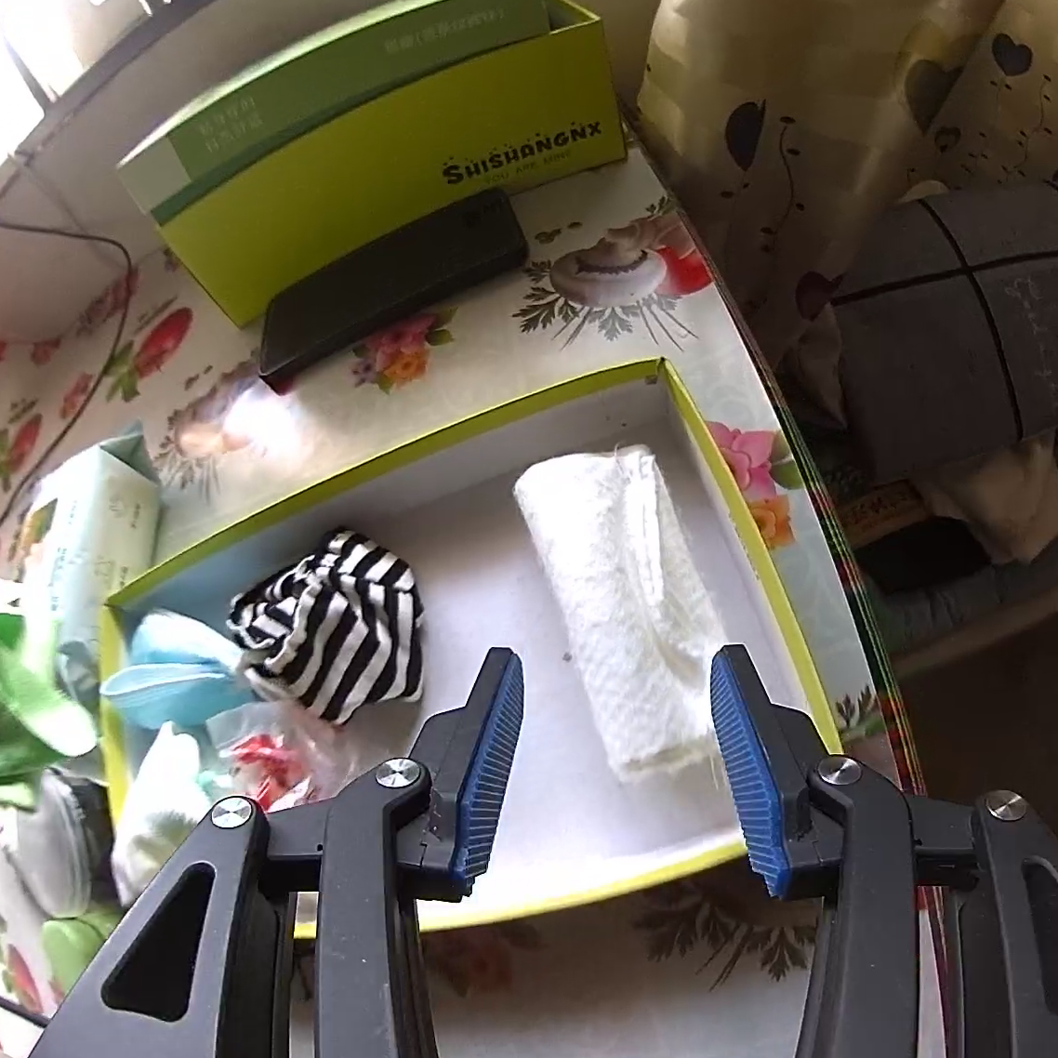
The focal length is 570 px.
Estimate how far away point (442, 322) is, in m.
0.264
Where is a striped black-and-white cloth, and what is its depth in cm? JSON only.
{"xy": [326, 631], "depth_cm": 16.2}
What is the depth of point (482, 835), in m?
0.078
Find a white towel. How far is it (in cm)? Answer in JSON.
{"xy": [601, 518], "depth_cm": 17.5}
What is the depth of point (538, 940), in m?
0.150
